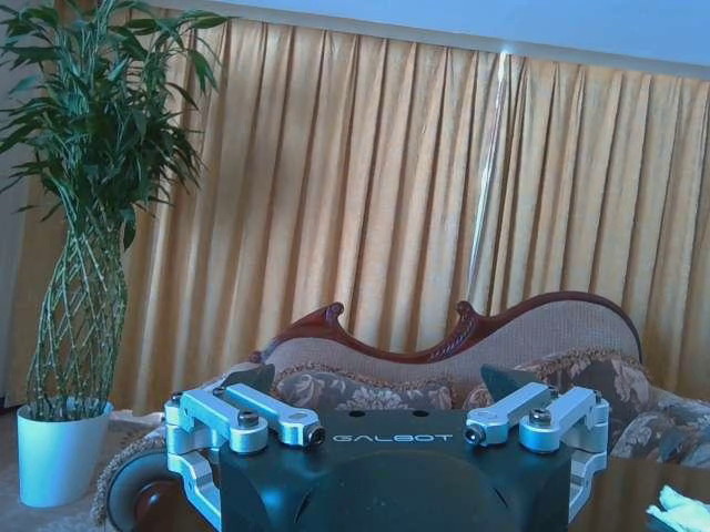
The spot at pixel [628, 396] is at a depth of 161 cm.
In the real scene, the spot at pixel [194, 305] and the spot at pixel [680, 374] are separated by 279 cm, point to point.
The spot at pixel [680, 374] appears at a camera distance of 248 cm.
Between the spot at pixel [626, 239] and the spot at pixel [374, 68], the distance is 174 cm.
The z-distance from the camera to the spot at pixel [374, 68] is 245 cm.
